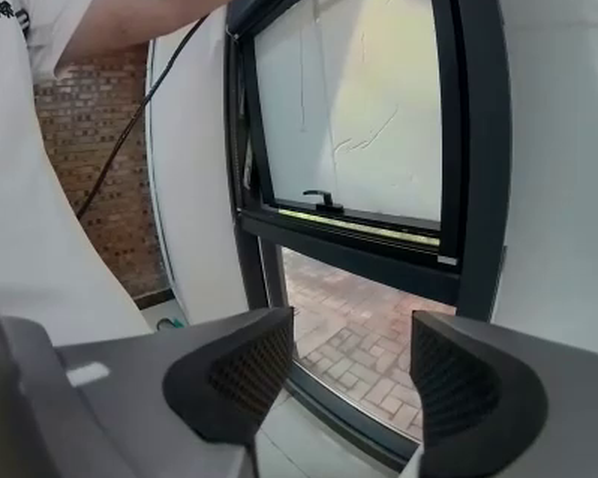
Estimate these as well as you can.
Is the point at column 390, row 355 more distant from the camera than 68 in? Answer yes or no.
=> No.
Tell me how far into the scene the point at column 147, row 222 sits, measured from the camera. [inches] Reply in plain English.
=> 69.9 in.
what depth is the point at column 387, row 381 at
[inches] Reply in plain English.
=> Somewhere near 44.1 in.
how far is it the point at column 537, row 65 to the point at column 206, row 63
[inches] Reply in plain English.
=> Estimated: 40.0 in.
The point at column 370, row 212 or the point at column 206, row 63: which one is farther away from the camera? Reply in plain English.
=> the point at column 206, row 63
Which of the point at column 537, row 65 and the point at column 209, row 256 is at the greater distance from the camera? Reply in plain English.
=> The point at column 209, row 256, it's more distant.
